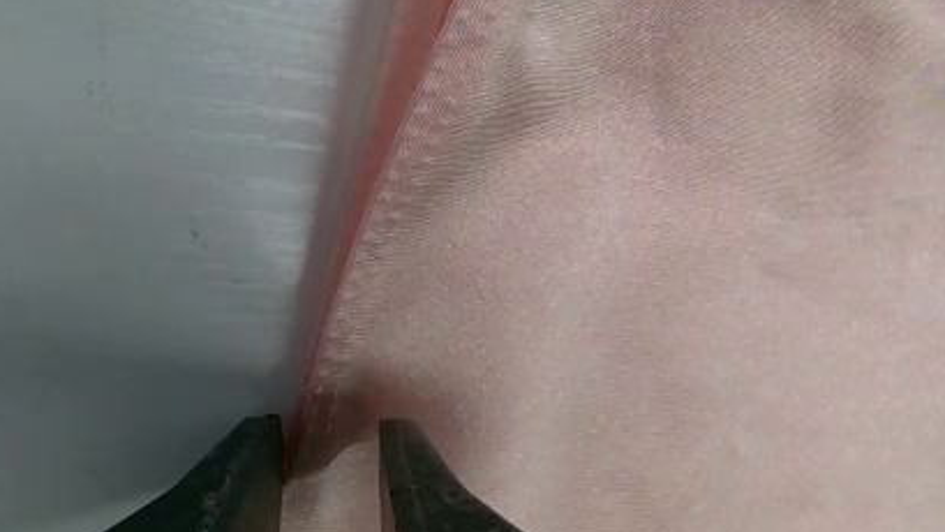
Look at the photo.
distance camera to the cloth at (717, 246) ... 16.5 centimeters
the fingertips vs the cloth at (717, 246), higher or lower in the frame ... Lower
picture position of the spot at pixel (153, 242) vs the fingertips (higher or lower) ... Higher
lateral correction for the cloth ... Right
